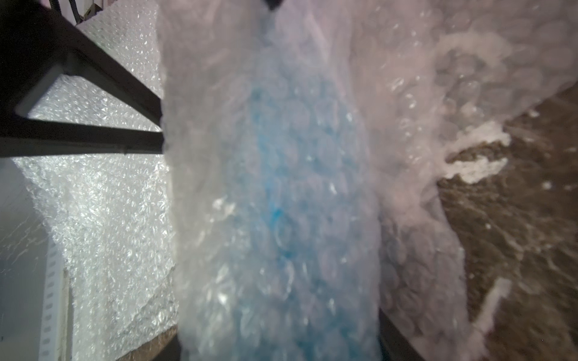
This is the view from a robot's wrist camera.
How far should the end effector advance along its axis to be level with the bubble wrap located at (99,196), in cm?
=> 12.4 cm
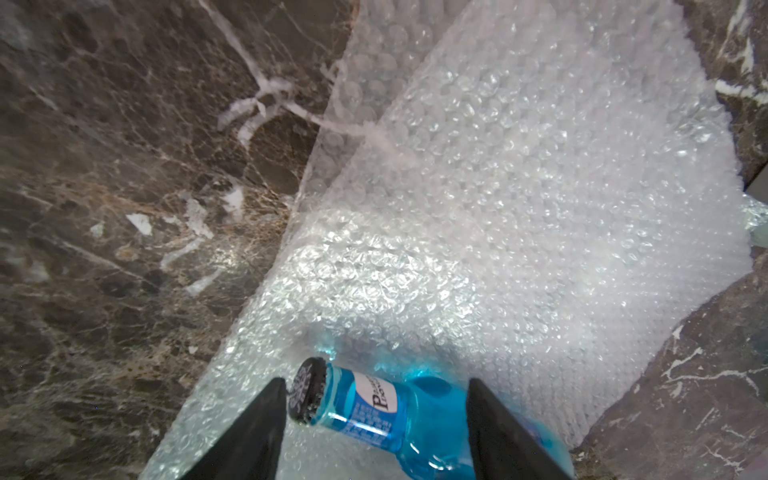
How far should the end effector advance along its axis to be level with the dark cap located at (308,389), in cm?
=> 2.0 cm
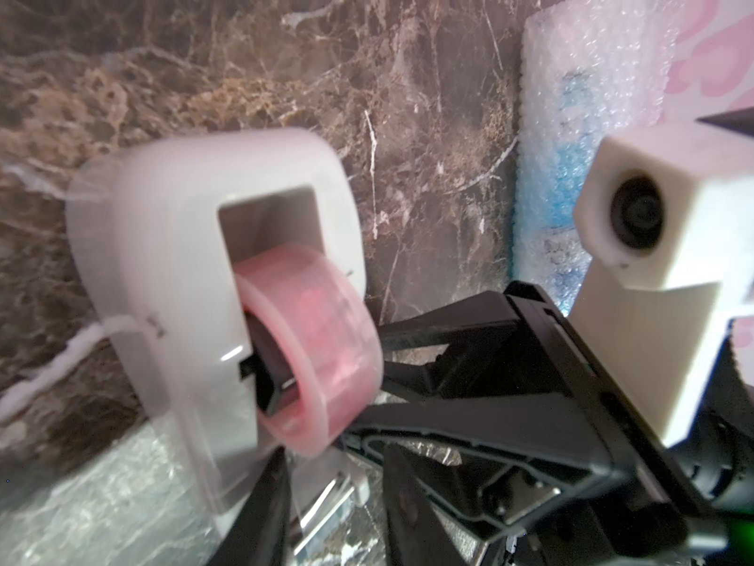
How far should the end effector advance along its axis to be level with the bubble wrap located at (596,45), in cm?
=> 20.2 cm
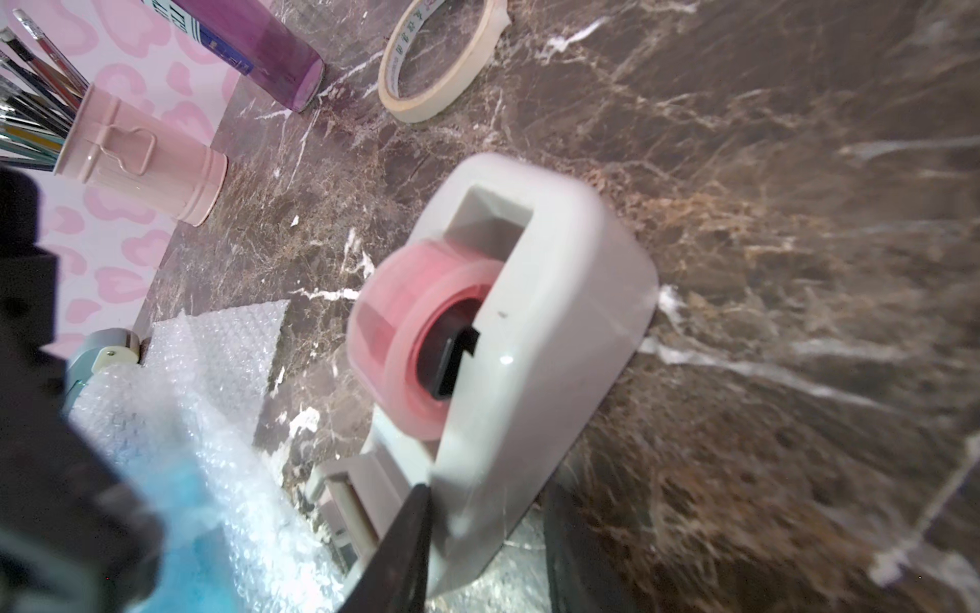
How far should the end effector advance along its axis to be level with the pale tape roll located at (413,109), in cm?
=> 15.5 cm
